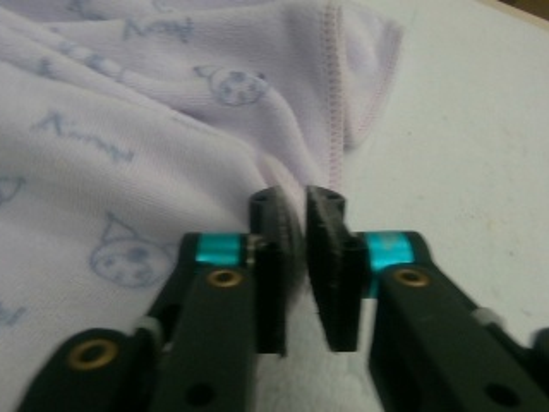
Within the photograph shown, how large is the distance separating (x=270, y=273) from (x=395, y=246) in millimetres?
27

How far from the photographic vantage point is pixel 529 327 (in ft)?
0.434

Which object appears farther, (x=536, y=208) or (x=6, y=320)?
(x=536, y=208)

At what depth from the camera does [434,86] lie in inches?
7.91

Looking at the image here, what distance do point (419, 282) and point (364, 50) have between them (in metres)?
0.162

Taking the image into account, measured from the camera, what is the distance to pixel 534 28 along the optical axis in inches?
10.61

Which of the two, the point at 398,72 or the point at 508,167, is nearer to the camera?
the point at 508,167

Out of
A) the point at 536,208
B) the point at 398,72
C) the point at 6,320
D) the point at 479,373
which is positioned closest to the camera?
the point at 479,373

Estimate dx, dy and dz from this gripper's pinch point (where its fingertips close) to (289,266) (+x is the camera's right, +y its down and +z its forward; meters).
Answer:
(0.000, 0.007, -0.033)

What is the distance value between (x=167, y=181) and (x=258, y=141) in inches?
1.39

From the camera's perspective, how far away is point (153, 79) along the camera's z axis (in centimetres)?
13.4

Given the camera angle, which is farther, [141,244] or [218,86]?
[218,86]

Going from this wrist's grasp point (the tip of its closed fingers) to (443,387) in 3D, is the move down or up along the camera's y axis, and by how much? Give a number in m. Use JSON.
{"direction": "down", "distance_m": 0.017}

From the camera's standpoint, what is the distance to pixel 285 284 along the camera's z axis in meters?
0.080

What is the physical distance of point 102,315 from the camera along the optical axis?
0.283 feet

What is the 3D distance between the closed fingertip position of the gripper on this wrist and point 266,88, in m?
0.050

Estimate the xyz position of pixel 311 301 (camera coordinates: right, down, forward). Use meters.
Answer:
(0.010, 0.026, 0.103)

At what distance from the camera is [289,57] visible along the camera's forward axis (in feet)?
0.448

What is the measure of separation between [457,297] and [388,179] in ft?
0.311

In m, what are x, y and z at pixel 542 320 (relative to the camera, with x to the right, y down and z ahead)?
(0.094, 0.040, 0.135)

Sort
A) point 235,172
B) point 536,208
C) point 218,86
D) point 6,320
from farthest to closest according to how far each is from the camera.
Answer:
point 536,208, point 218,86, point 235,172, point 6,320

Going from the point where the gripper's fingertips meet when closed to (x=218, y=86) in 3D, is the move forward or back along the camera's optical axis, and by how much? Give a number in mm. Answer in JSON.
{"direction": "forward", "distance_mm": 19}

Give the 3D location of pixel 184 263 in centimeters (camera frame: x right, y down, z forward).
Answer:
(-1.8, 1.2, 7.6)

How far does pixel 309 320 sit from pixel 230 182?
0.151ft

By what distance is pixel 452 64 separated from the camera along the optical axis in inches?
8.55

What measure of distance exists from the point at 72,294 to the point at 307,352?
2.59 inches

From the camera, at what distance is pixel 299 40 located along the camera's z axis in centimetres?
13.6
